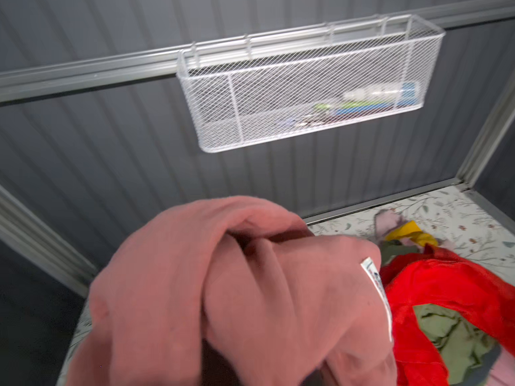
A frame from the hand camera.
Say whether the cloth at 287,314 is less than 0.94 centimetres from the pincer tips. No.
